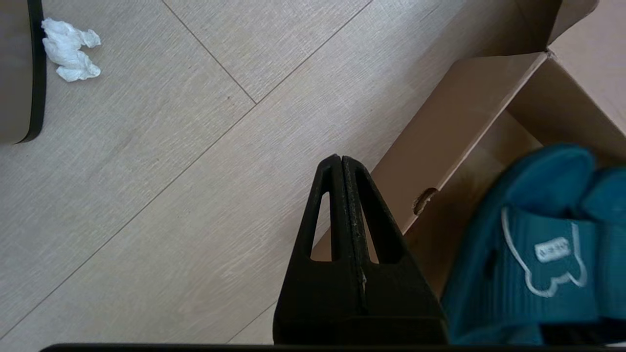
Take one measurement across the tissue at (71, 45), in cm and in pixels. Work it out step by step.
Physical size ≈ 5.4 cm
Edge pixels: (70, 24), (75, 80)
Size in pixels = √((75 − 70)² + (80 − 24)²) = 56 px
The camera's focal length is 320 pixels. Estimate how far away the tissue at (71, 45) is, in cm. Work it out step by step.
Depth = focal length × physical size ÷ size in pixels = 320 × 5.4 ÷ 56 = 30.9 cm
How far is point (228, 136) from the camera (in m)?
0.380
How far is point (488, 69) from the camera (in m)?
0.320
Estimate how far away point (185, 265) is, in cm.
42.4
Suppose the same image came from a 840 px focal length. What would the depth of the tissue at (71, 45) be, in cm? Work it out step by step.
Depth = focal length × physical size ÷ size in pixels = 840 × 5.4 ÷ 56 = 81.0 cm
